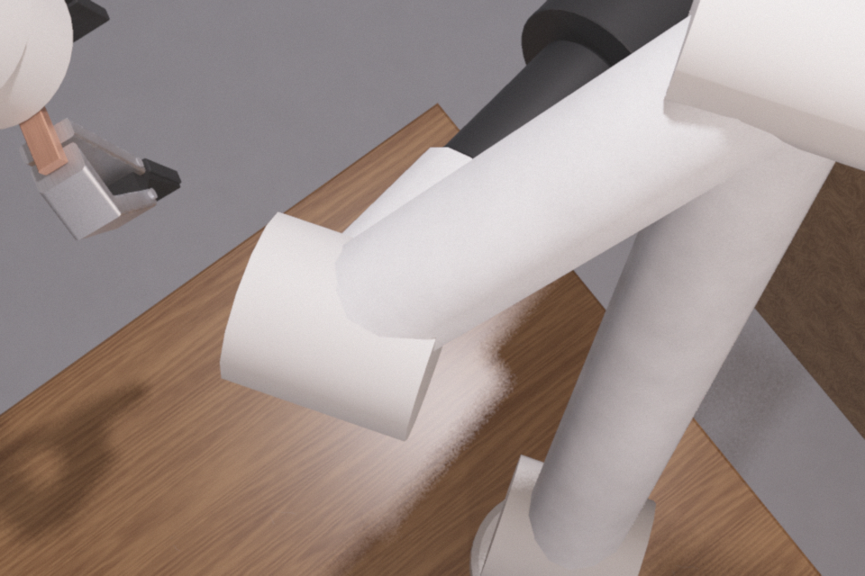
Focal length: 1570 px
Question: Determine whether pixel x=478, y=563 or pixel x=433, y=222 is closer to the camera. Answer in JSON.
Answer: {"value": "pixel x=433, y=222"}

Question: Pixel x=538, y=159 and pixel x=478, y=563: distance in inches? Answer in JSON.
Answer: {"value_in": 17.1}

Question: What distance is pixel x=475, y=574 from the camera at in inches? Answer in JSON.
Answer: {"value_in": 33.8}

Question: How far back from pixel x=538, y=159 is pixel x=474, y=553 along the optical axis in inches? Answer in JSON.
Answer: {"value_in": 15.6}

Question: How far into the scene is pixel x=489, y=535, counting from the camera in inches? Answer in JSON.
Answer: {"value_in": 34.0}

